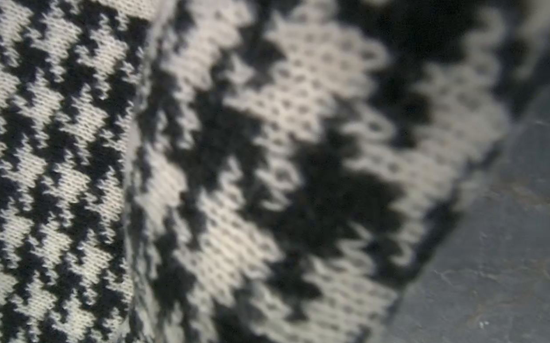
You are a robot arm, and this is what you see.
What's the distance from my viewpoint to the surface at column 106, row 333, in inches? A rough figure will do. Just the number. 5
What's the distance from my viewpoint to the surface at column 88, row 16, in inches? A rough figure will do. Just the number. 5
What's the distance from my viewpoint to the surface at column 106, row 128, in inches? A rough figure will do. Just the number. 5
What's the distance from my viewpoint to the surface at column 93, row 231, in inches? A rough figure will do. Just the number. 5
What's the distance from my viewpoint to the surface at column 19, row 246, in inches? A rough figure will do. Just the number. 5
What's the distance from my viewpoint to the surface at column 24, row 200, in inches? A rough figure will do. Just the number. 5
